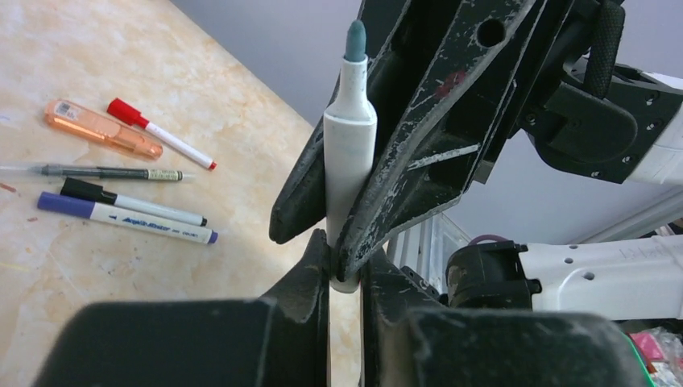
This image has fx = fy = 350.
(1) Tell me how far into the scene the orange highlighter at (x=72, y=118) sits, measured from the camera. Roughly is fine.
Solution: ~27 centimetres
(2) can u tell if the orange highlighter at (x=72, y=118) is left or right of gripper
Solution: left
